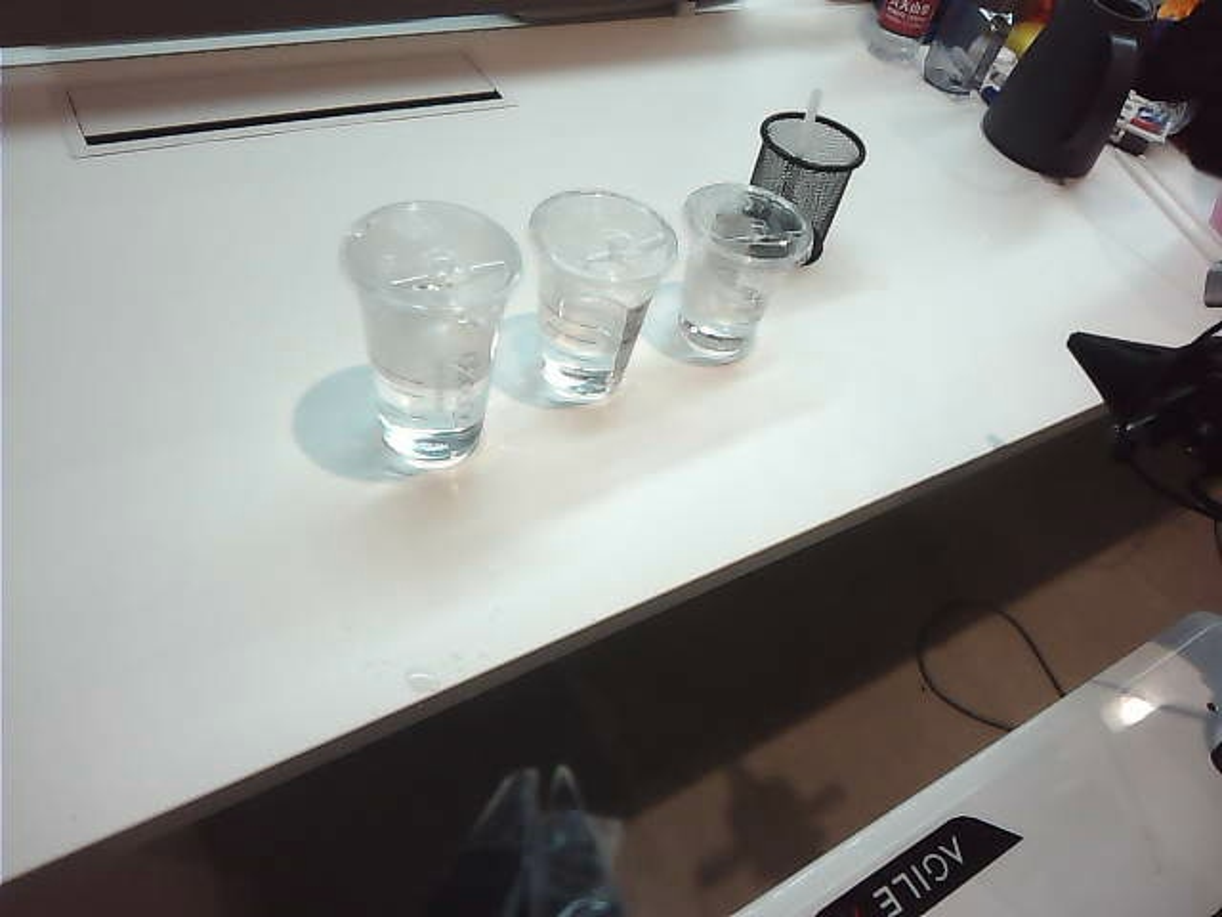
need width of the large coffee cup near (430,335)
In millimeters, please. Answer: 78 mm
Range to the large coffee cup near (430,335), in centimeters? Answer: 47.0 cm
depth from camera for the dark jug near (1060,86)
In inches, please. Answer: 37.2 in
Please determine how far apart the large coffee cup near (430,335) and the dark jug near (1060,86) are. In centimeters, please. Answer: 81.9 cm
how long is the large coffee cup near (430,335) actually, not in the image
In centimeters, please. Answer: 15.8 cm
